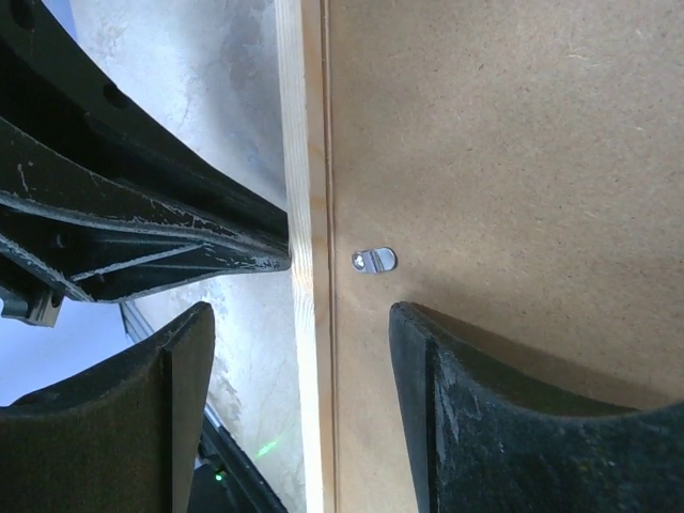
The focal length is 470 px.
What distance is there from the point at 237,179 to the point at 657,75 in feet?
0.607

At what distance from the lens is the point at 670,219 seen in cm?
9.1

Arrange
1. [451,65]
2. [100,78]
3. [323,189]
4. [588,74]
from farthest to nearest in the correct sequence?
[323,189]
[100,78]
[451,65]
[588,74]

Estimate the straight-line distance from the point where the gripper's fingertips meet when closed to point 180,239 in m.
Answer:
0.052

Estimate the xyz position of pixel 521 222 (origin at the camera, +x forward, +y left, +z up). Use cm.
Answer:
(11.4, -4.2, 0.8)

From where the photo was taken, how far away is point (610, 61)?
0.092m

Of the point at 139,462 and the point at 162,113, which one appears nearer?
the point at 139,462

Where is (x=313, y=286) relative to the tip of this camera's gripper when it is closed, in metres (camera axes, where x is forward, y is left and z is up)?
(0.028, -0.002, 0.006)

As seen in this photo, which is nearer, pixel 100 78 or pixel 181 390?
pixel 181 390

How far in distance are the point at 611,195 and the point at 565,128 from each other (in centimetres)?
1.7

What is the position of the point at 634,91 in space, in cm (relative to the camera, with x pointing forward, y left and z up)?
(9.0, -5.4, 3.1)

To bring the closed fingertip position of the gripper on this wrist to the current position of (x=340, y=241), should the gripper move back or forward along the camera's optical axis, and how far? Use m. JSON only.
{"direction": "forward", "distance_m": 0.021}

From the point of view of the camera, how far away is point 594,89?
0.095 m

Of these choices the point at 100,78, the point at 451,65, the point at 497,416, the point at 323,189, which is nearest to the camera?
the point at 497,416

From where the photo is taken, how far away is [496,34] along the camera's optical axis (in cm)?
10.6

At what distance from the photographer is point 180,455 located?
102mm

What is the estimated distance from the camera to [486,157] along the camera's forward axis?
11.6cm

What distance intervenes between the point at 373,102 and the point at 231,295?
0.605 ft

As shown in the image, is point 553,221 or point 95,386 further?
point 553,221

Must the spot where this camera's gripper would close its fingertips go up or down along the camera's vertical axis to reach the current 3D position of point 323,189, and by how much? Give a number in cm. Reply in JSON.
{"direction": "up", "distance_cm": 4.1}

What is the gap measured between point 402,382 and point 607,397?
4.8 centimetres

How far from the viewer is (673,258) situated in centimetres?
9.2

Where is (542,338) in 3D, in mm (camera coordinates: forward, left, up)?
(118, -49, -20)

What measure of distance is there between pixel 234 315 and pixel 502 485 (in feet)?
0.809

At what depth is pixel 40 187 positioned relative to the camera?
11.7 cm

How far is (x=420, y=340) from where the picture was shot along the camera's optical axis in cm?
11.1

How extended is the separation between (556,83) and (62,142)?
0.136m
